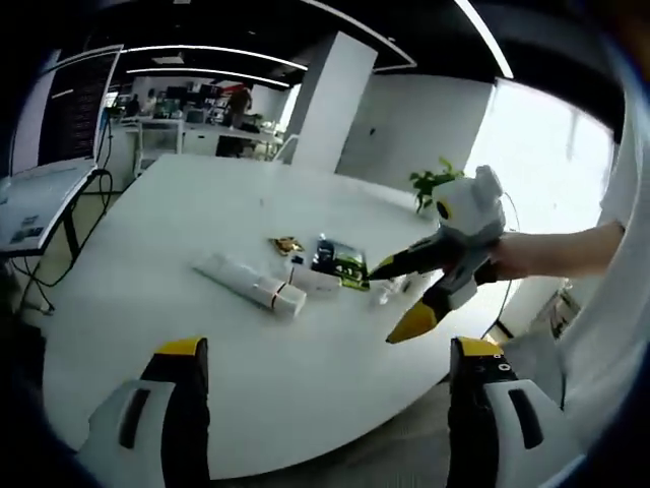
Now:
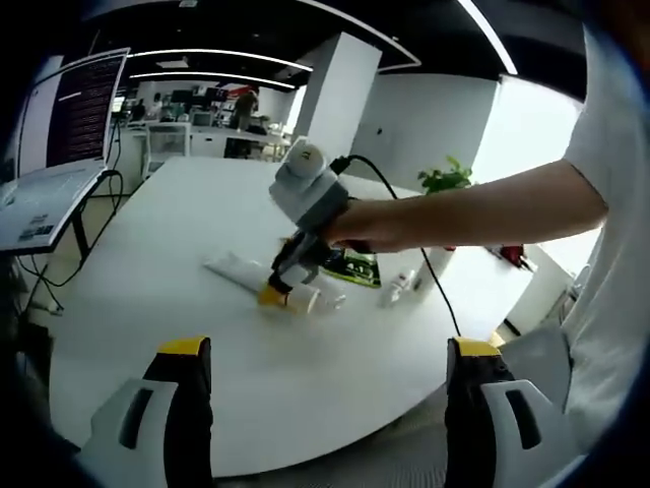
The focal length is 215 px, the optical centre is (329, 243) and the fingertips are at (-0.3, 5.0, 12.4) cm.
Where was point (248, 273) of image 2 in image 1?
[236, 276]
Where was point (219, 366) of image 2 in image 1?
[216, 367]
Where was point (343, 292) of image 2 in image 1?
[332, 294]
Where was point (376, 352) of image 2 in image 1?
[365, 354]
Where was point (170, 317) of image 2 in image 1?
[162, 319]
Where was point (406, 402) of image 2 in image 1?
[399, 403]
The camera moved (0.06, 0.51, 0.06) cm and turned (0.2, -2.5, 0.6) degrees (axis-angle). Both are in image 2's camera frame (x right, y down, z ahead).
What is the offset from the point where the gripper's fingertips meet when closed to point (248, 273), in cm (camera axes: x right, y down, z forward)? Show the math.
Match in image 1: (236, 276)
Lens distortion: small
Corrected for the turn = (236, 276) rotated by (-0.2, 2.5, -0.6) degrees = (247, 277)
Shift in y = 277 - 273 = 4 px, too small to triangulate
Depth by eye ≈ 32.0 cm
Right of the camera ≈ -12.8 cm
Down from the camera ≈ 4.8 cm
From the fingertips = (right, down, depth) - fingertips = (-12.8, 4.8, 32.0) - (-0.3, 5.0, 12.4) = (-12.5, -0.2, 19.6) cm
Between the fingers? no
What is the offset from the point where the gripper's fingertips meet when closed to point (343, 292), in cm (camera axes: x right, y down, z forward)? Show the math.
Match in image 1: (332, 294)
Lens distortion: small
Corrected for the turn = (332, 294) rotated by (-0.2, 2.5, -0.6) degrees = (342, 295)
Shift in y = 295 - 292 = 3 px, too small to triangulate
Depth by eye ≈ 36.0 cm
Right of the camera ≈ 2.5 cm
Down from the camera ≈ 8.3 cm
From the fingertips = (right, down, depth) - fingertips = (2.5, 8.3, 36.0) - (-0.3, 5.0, 12.4) = (2.8, 3.3, 23.6) cm
Between the fingers? no
